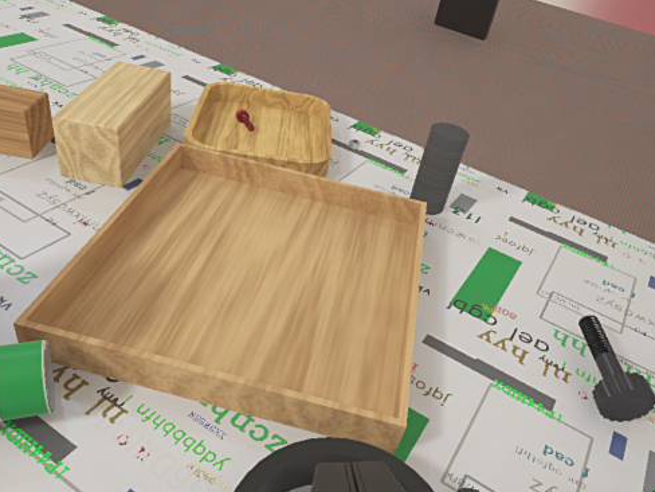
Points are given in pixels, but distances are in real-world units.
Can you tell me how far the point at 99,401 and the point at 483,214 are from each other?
32.4 cm

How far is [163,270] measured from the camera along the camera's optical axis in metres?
0.339

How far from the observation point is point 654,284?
16.65 inches

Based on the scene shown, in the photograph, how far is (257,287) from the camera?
342 millimetres

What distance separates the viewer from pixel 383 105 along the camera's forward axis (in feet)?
7.250

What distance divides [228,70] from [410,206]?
0.991ft

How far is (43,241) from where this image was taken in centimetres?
34.7

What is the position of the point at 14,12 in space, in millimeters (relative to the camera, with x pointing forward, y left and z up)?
(643, 353, 261)

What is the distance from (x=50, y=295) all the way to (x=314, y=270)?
155 millimetres

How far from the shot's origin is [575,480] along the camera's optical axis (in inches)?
10.75

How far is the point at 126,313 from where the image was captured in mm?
307

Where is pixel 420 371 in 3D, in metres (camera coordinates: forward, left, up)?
(0.313, -0.052, -0.071)

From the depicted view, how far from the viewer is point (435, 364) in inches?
12.57
